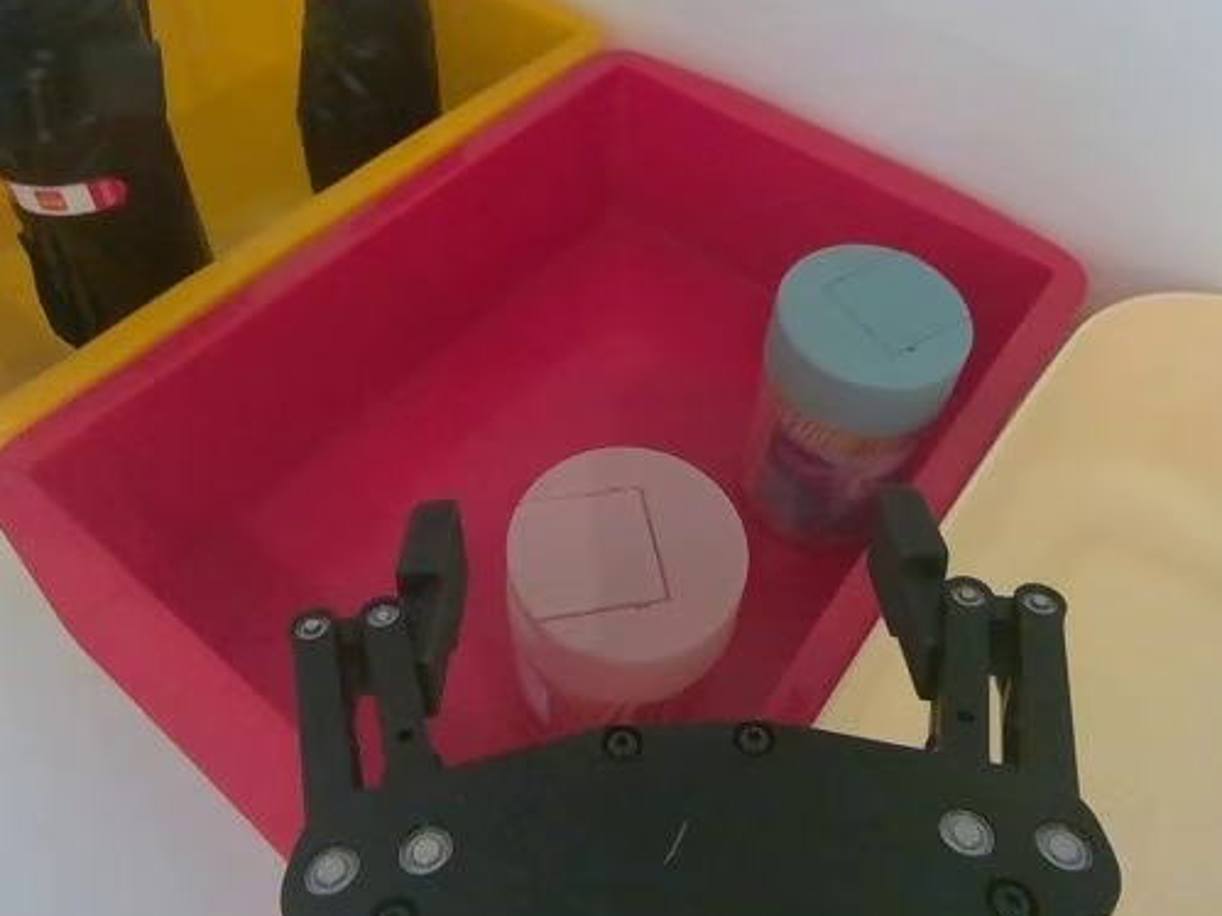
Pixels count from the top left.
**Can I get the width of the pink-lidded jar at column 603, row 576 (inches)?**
1.8

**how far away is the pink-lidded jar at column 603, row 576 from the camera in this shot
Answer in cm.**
18.8

